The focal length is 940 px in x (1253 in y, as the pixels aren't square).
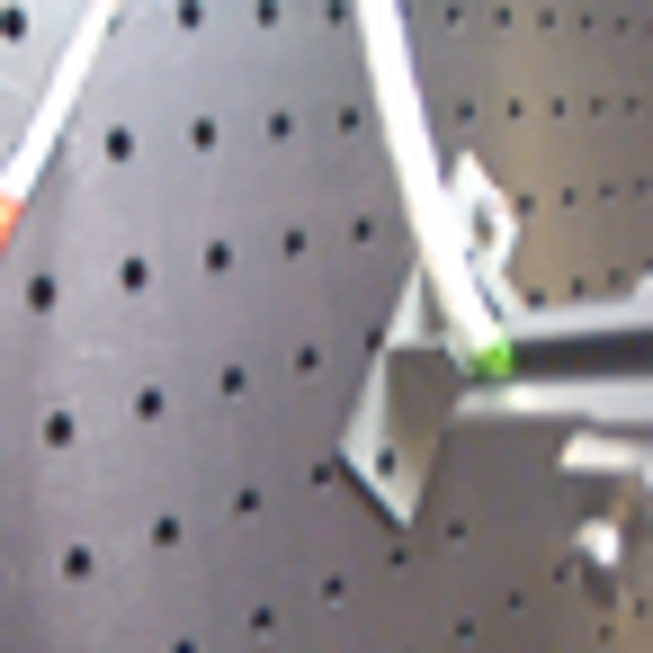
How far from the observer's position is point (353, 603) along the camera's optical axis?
266 millimetres

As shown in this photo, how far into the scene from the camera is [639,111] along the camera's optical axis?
36.4 cm

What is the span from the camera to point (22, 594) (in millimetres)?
206

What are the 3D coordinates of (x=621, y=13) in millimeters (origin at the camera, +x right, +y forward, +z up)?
(119, 360, 96)

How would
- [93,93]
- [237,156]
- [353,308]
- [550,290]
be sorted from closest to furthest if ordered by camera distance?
[93,93] < [237,156] < [353,308] < [550,290]

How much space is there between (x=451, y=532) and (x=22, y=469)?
0.472ft

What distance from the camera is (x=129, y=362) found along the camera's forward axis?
226 millimetres

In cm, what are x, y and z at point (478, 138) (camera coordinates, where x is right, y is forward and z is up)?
(5.0, 30.5, 4.7)

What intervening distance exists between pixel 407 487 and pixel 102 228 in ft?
0.35

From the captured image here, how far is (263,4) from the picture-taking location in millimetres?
268

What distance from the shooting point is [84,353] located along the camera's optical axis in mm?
219

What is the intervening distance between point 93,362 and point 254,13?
0.10 m

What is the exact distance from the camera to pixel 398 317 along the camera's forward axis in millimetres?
275

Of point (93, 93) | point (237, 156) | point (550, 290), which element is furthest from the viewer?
point (550, 290)

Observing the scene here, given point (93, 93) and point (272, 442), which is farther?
point (272, 442)

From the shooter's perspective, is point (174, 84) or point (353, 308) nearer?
point (174, 84)

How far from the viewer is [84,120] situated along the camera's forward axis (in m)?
0.22

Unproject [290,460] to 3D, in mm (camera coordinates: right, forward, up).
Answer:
(-10, 254, -27)

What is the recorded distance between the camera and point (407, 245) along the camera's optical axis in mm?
283

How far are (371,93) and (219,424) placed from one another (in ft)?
0.29

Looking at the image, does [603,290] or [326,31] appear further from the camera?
[603,290]

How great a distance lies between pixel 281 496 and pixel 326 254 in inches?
2.06

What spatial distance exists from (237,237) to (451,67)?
3.71 inches
